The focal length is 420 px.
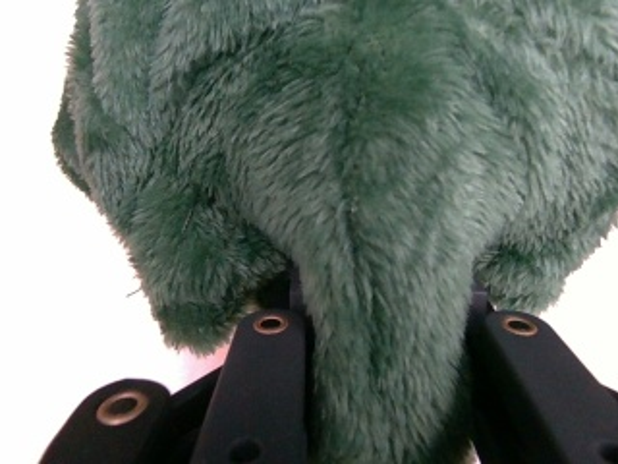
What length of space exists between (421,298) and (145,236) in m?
0.06

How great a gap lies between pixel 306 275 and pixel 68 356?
0.17 metres

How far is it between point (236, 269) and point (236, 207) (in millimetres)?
14

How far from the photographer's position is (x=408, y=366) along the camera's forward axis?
7.0cm

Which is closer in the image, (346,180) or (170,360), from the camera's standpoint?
(346,180)

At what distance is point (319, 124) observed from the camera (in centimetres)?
7.6

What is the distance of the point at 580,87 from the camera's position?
0.08 m

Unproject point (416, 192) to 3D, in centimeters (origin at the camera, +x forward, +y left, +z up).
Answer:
(7.2, -1.9, 0.7)

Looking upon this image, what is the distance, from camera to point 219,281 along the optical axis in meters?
0.10

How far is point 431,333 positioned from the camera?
7.0cm

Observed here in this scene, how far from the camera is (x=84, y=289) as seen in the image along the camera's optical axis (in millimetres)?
200

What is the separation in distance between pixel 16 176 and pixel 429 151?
0.21 metres

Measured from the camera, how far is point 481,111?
0.07m

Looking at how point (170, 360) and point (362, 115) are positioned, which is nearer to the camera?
point (362, 115)

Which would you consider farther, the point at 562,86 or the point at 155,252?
the point at 155,252

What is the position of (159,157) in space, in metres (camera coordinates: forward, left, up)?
(0.091, 0.032, 0.016)

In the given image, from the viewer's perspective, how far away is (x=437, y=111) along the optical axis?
0.07 meters
